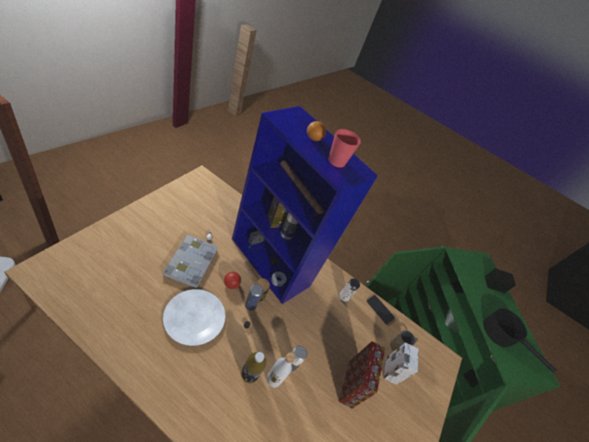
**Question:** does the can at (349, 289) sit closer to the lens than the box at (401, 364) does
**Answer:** no

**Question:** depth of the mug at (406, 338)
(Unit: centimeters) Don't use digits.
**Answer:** one hundred fifty centimetres

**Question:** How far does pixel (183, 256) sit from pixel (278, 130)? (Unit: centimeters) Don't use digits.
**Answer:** seventy-two centimetres

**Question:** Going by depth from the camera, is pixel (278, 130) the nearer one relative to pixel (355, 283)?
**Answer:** yes

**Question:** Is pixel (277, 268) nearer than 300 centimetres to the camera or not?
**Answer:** yes

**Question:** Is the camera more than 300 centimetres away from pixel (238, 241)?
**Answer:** no

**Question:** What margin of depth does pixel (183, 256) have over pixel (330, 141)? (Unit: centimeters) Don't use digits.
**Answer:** thirty-two centimetres

